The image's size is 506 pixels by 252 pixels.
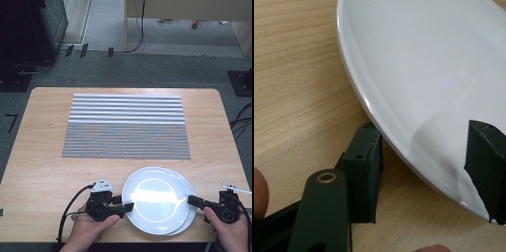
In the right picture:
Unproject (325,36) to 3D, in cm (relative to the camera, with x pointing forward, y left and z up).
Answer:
(15.5, 3.5, 5.9)

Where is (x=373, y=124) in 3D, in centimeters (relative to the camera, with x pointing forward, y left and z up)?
(9.8, 0.3, 0.1)

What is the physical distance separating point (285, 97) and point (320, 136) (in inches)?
1.08

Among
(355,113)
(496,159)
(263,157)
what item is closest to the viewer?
(496,159)

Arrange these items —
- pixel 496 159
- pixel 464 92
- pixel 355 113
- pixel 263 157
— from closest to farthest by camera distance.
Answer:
1. pixel 496 159
2. pixel 263 157
3. pixel 355 113
4. pixel 464 92

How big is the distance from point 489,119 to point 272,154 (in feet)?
0.48

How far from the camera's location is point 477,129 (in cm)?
8.7

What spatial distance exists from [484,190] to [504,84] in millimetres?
150

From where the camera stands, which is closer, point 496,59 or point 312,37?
point 312,37

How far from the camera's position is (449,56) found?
0.597 ft

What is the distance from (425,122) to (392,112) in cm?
2.9

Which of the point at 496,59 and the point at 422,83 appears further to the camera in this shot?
the point at 496,59

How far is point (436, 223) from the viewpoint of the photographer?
5.02 inches

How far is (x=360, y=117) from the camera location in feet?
0.46

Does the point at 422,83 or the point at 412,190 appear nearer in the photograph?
the point at 412,190

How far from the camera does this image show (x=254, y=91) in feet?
0.41

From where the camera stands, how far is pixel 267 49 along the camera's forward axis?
136 mm

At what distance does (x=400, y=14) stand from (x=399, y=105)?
0.276ft

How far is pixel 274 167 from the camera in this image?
0.11 meters

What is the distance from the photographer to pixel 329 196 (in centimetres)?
6.3

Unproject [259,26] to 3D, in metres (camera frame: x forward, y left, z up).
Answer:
(0.141, 0.069, 0.058)

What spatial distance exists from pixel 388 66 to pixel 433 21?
3.29 inches

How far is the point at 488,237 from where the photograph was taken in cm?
13.5
